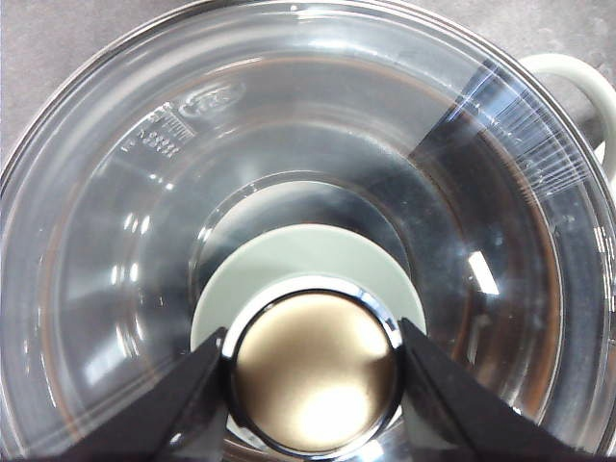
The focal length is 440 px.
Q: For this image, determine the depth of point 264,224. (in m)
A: 0.263 m
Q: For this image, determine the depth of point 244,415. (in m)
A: 0.105 m
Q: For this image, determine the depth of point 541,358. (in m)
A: 0.187 m
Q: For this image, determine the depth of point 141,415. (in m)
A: 0.079 m
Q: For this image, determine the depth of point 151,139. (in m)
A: 0.183 m
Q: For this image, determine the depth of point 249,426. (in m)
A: 0.105 m
